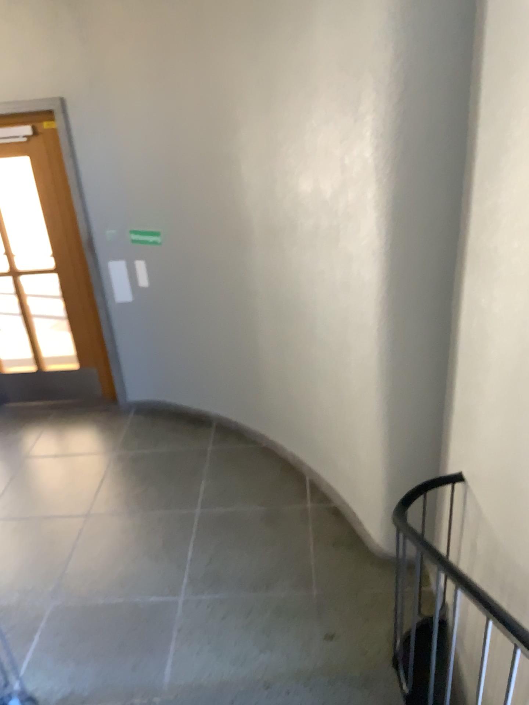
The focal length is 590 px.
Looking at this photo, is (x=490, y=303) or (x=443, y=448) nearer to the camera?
(x=490, y=303)

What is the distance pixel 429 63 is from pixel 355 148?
0.51 m

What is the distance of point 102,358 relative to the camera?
4.95m

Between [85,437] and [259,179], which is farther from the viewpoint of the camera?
[85,437]

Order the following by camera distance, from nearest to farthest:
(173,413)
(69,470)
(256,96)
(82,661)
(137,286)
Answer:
1. (82,661)
2. (256,96)
3. (69,470)
4. (137,286)
5. (173,413)

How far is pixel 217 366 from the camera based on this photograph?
4.51 meters

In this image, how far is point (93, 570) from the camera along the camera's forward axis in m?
3.43

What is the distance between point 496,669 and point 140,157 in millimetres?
3564

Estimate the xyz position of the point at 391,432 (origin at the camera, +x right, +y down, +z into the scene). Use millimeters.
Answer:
(654, 448, 3010)

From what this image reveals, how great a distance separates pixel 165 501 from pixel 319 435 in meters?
1.12

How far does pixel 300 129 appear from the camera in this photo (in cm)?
305

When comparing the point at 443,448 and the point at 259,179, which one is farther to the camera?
the point at 259,179

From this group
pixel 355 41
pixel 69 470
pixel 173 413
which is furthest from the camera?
pixel 173 413

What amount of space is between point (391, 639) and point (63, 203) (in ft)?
12.2

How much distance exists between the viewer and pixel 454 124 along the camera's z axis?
229cm

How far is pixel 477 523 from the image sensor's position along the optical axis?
239 centimetres

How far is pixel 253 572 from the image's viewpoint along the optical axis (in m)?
3.32

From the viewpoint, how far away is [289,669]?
9.10ft

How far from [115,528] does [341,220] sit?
7.72 ft

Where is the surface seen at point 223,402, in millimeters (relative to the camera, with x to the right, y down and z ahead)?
(-317, 452, 4648)

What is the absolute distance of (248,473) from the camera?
412 cm

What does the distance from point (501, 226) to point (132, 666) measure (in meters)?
2.59

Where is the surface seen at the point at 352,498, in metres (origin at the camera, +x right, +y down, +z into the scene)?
(0.55, 0.94, 3.60)
